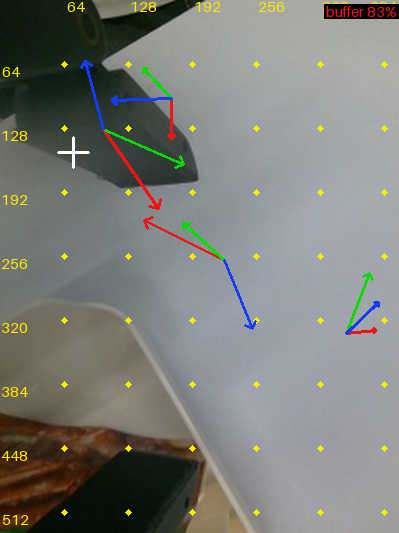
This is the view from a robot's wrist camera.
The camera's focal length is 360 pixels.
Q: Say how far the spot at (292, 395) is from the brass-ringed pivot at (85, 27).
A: ~8.9 inches
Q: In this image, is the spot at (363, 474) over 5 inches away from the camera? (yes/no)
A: yes
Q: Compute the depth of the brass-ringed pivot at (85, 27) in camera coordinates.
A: ~2.5 inches
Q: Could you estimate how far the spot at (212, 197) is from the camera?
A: ~10.0 inches
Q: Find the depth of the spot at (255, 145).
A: ~10.2 inches
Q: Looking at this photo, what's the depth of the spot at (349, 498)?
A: ~8.8 inches
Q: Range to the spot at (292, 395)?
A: ~9.2 inches
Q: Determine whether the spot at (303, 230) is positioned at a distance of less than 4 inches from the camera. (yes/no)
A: no
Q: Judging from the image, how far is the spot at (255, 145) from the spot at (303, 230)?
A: ~2.7 inches
